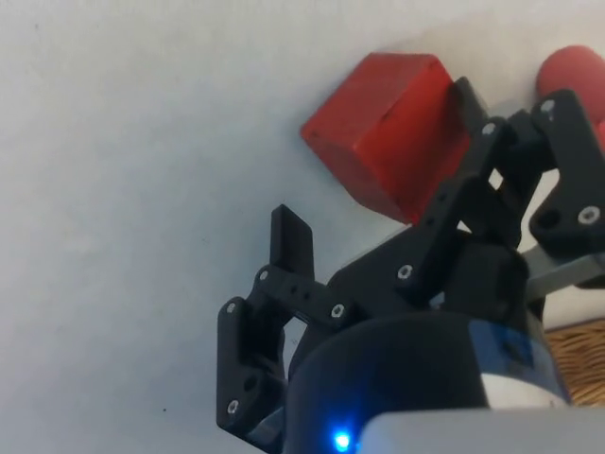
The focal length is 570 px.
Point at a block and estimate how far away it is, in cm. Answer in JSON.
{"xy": [389, 134], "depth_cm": 22.2}
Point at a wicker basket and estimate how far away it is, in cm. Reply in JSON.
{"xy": [579, 345], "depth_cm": 35.4}
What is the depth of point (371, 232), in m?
0.319
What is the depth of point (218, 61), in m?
0.258
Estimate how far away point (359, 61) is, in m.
0.260
